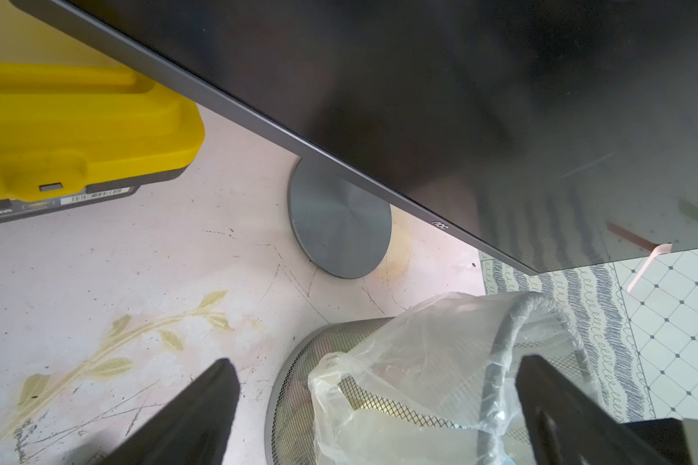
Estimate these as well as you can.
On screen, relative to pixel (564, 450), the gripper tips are higher.
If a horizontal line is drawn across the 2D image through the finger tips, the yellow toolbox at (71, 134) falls above it.
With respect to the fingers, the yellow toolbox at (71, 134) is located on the left.
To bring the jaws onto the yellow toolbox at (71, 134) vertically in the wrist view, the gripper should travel 5.4 cm up.
